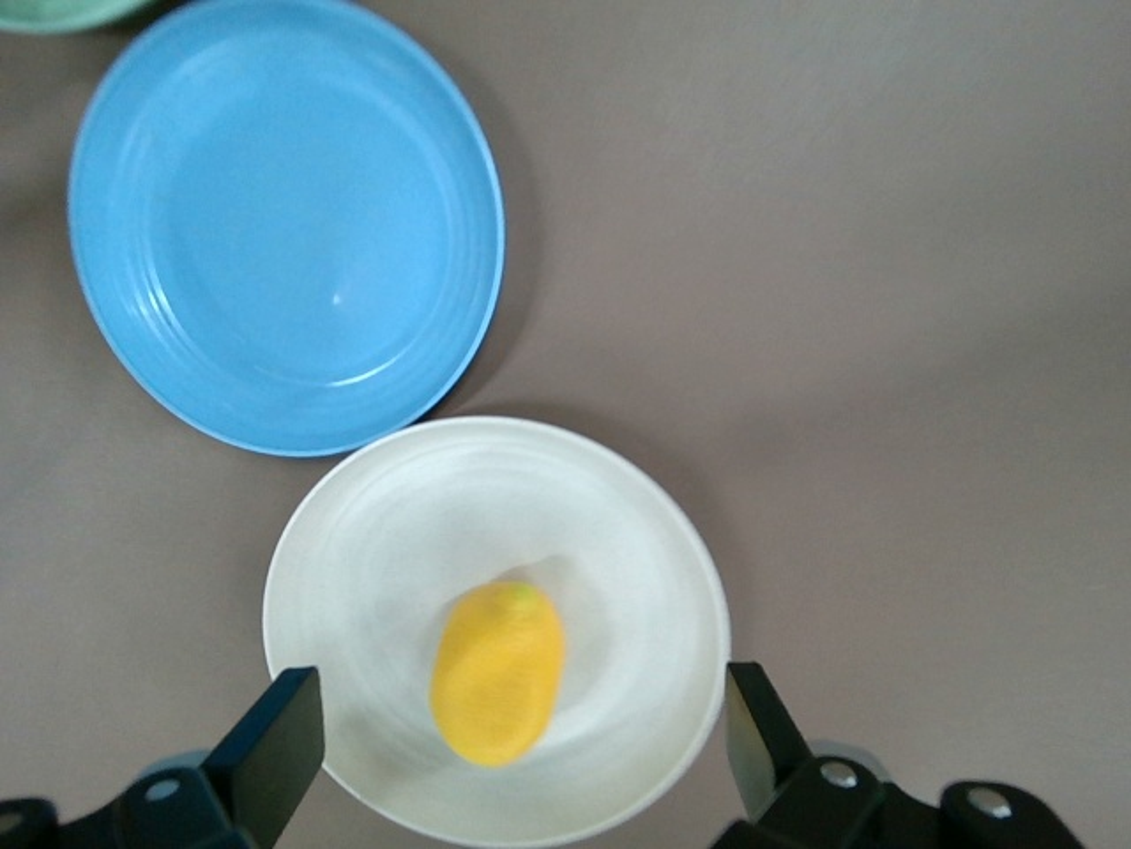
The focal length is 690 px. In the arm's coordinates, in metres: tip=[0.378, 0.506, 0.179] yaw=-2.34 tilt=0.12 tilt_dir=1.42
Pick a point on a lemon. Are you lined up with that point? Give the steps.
Lemon: at (500, 658)
Spot straight below the gripper: (576, 495)
Gap right in the image ~ -0.031 m
Gap up in the image ~ -0.065 m
Image right, in the arm's axes = (cos(yaw), sin(yaw)) = (cos(-2.34), sin(-2.34)) = (-0.696, -0.718)
Image up, in the arm's axes = (-sin(yaw), cos(yaw)) = (0.718, -0.696)
Move = gap right * image right + gap up * image up = -0.031 * (-0.696, -0.718) + (-0.065) * (0.718, -0.696) = (-0.025, 0.067) m
Goal = tip + move = (0.378, 0.506) + (-0.025, 0.067) = (0.353, 0.573) m
Distance to move = sqrt((-0.025)**2 + 0.067**2) = 0.072 m
Lined up (within 0.02 m)? 0.072 >= 0.02, so no
